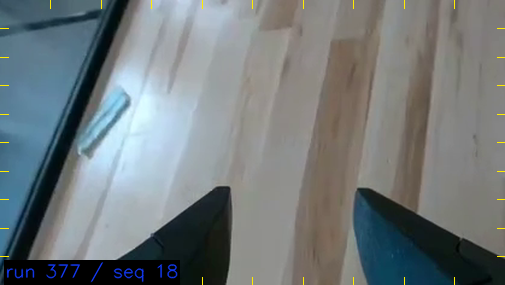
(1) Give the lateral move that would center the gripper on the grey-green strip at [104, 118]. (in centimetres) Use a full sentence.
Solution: With respect to the gripper tips, the lateral displacement of the grey-green strip at [104, 118] is 20.3 centimeters to the left.
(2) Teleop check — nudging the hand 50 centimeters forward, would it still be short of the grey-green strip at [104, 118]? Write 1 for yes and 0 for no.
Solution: 0
